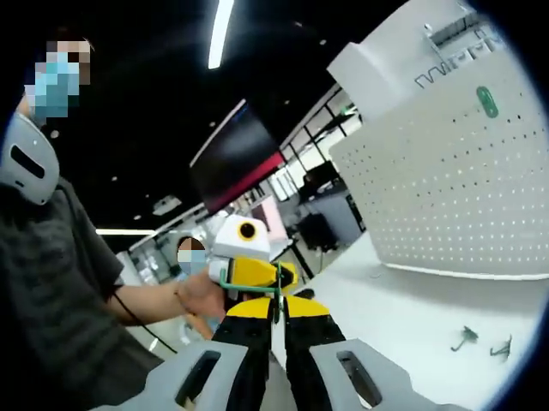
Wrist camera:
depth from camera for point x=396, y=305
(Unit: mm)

I'd say 299 mm.

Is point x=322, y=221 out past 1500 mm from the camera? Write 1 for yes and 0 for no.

1

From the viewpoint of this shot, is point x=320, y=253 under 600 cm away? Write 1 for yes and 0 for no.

1

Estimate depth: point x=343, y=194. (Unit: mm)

Approximately 2257 mm.

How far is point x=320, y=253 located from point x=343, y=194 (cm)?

About 99.4 cm.

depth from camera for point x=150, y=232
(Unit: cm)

Close to 425.0 cm.

